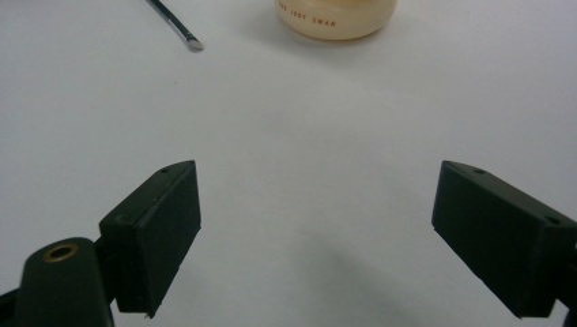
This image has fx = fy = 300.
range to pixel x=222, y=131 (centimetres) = 19
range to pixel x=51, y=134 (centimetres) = 19
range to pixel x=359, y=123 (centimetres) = 19
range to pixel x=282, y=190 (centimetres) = 16
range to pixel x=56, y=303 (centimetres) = 5
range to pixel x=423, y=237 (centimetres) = 15
